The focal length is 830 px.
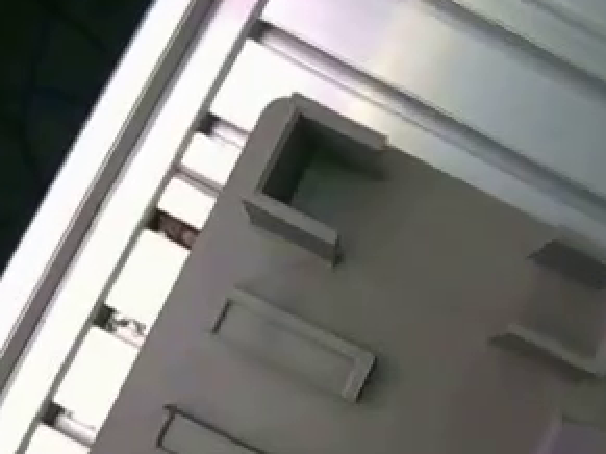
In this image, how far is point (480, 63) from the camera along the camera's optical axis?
31.4cm

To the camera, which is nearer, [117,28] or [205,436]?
[205,436]

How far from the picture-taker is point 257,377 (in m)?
0.288

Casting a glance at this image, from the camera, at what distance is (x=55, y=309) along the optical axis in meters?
0.304

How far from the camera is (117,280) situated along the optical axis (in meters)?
0.305

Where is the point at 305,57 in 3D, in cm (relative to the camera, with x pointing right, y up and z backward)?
(0.1, 6.2, -31.9)

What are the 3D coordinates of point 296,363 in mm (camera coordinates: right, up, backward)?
(-2, -47, -281)

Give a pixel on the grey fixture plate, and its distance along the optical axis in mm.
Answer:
[425,386], 286 mm

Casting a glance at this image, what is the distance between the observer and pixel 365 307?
29.2cm

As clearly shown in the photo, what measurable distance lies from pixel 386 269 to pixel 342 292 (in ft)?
0.058

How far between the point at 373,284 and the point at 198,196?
72 millimetres

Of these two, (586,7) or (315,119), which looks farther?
(586,7)

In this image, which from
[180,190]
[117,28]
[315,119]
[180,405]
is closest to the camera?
[315,119]

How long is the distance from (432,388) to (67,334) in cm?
13.3

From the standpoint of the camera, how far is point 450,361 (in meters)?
0.287

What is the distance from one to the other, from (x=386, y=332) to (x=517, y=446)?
62 millimetres

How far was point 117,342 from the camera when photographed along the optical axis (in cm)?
30.0

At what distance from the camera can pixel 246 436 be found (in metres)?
0.285
